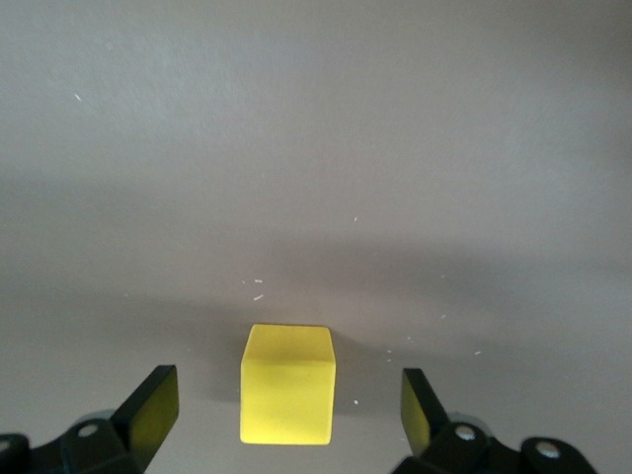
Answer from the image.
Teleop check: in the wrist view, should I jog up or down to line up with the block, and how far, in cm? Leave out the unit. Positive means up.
-3
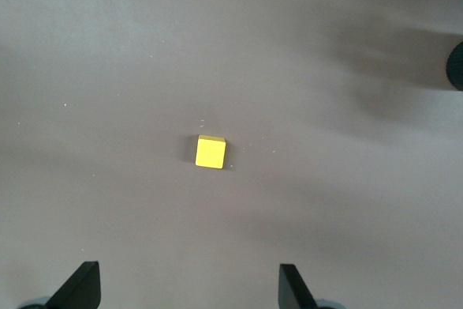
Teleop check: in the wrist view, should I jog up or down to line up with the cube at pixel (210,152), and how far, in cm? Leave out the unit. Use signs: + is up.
3
